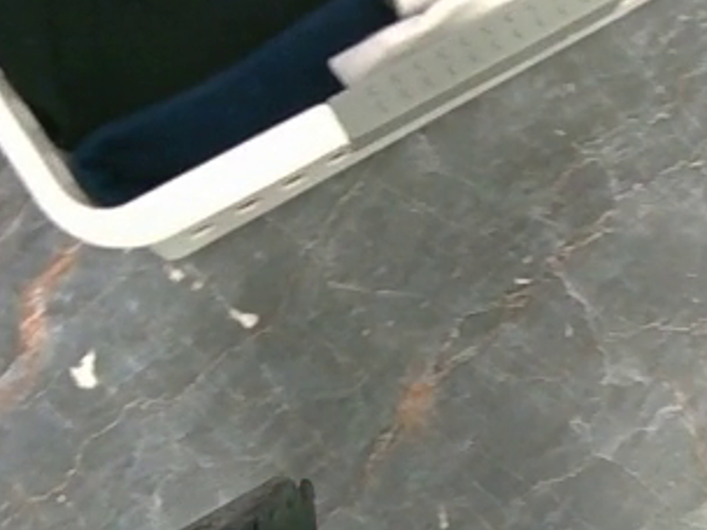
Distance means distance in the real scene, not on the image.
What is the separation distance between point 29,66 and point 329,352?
111 mm

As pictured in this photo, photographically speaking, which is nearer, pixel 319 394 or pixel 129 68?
pixel 129 68

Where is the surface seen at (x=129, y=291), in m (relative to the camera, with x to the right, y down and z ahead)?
(-0.064, 0.009, 0.326)

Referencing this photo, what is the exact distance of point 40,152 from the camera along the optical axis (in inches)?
9.93

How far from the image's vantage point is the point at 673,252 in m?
0.321

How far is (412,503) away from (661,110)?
0.501ft

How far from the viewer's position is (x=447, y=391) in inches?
12.47

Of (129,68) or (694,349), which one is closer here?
(129,68)

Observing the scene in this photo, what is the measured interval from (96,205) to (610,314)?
0.154 meters

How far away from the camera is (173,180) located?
26.1 cm

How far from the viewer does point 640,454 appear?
1.018 feet

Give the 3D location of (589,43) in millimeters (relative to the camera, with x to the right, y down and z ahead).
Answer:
(78, -74, 335)

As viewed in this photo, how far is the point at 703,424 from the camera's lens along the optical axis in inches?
12.25

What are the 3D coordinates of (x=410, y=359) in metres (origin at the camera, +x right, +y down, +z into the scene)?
(0.018, 0.029, 0.319)

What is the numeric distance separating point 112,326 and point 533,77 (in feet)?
0.495

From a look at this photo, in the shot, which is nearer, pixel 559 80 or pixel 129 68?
pixel 129 68

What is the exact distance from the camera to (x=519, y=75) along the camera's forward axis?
1.094 ft

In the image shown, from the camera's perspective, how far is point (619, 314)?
12.54 inches

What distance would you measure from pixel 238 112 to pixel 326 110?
0.083 feet

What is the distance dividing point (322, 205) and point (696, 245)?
0.398 feet

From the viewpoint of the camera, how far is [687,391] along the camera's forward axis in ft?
1.028
